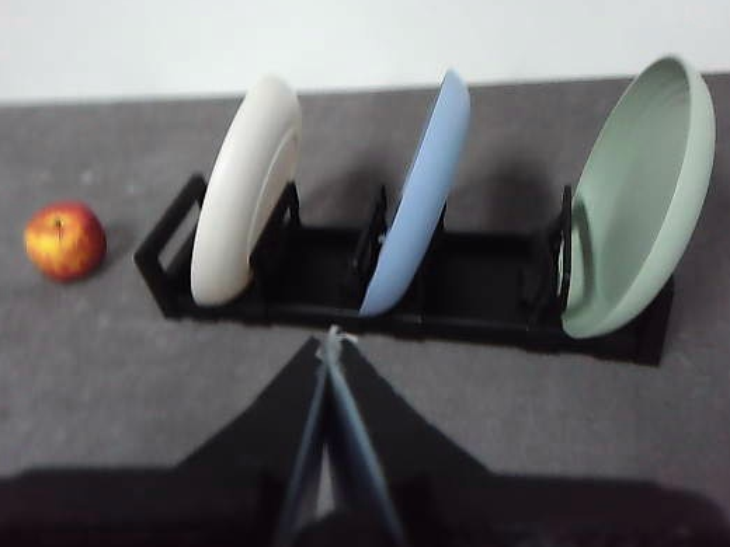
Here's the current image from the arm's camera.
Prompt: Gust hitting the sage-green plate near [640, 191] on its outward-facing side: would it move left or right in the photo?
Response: Left

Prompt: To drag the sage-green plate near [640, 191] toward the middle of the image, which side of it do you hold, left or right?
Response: Left

